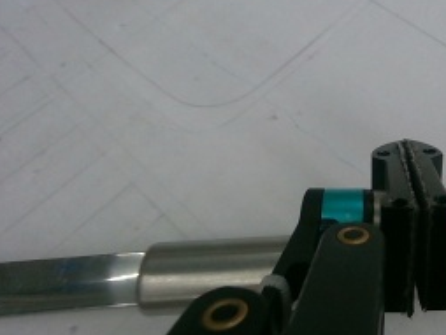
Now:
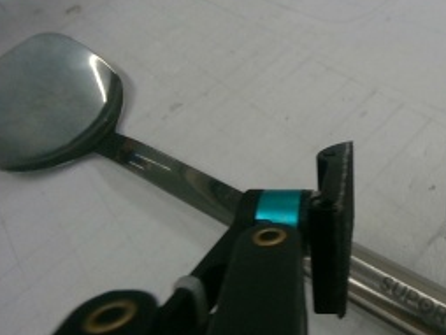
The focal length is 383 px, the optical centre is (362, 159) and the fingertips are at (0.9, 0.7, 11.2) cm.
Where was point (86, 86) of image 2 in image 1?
out of view
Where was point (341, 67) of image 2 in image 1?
[183, 216]
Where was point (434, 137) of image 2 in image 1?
out of view
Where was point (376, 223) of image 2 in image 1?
out of view
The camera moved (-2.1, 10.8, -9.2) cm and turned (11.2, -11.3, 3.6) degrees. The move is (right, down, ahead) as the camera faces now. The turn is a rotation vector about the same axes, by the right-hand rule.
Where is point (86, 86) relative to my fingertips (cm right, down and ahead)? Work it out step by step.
Same point in image 1: out of view, so can't triangulate
Estimated depth ≈ 24.7 cm
Right of the camera ≈ -18.0 cm
Down from the camera ≈ -4.7 cm
Offset = (right, down, depth) - fingertips = (-18.0, -4.7, 24.7) - (0.9, 0.7, 11.2) = (-18.9, -5.4, 13.5) cm
Is that point where the fingertips would close? no
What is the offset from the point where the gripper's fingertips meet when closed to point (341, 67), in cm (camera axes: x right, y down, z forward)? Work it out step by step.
Same point in image 1: (183, 216)
Lens distortion: small
Corrected for the turn = (183, 216) rotated by (-11.2, 11.3, -3.6) degrees = (268, 298)
Disparity in y = 298 - 67 = 231 px
Pixels from centre = 298 - 159 = 139 px
Depth = (focal length × move down - pixels from centre × move ahead) / disparity = (383 × 10.8 - 139 × (-9.2)) / 231 = (4136.4 - (-1278.8)) / 231 = 5415.2 / 231 = 23.4 cm
Right of the camera = (x - centre x) × depth / focal length = (341 - 362) × 23.4 / 383 = -1.3 cm
Down from the camera = (y - centre y) × depth / focal length = (67 - 159) × 23.4 / 383 = -5.6 cm
Offset = (right, down, depth) - fingertips = (-1.3, -5.6, 23.4) - (0.9, 0.7, 11.2) = (-2.2, -6.3, 12.2) cm
Is that point where the fingertips would close? no
